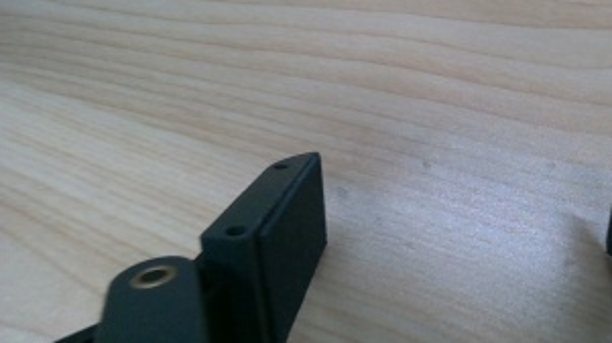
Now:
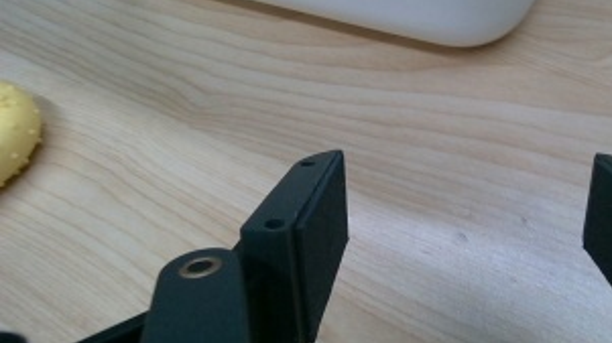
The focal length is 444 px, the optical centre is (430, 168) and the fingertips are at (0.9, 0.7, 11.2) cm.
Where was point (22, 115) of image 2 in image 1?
out of view
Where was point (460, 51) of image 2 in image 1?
out of view
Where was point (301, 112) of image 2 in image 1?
[126, 37]
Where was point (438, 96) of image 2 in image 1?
[315, 9]
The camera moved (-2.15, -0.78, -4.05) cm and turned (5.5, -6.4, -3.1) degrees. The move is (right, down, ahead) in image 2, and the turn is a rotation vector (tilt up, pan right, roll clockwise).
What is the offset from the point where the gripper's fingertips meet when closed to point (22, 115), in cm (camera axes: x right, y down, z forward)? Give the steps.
Match in image 1: out of view, so can't triangulate
Depth ≈ 17.8 cm
Right of the camera ≈ -16.5 cm
Down from the camera ≈ -2.2 cm
Offset = (right, down, depth) - fingertips = (-16.5, -2.2, 17.8) - (0.9, 0.7, 11.2) = (-17.4, -2.9, 6.6) cm
Is that point where the fingertips would close? no
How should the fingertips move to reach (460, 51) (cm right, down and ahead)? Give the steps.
Match in image 1: out of view, so can't triangulate
Depth ≈ 20.4 cm
Right of the camera = (x - centre x) · depth / focal length = (460 - 430) · 20.4 / 444 = 1.4 cm
Down from the camera = (y - centre y) · depth / focal length = (51 - 168) · 20.4 / 444 = -5.4 cm
Offset = (right, down, depth) - fingertips = (1.4, -5.4, 20.4) - (0.9, 0.7, 11.2) = (0.5, -6.1, 9.2) cm
Is that point where the fingertips would close? no
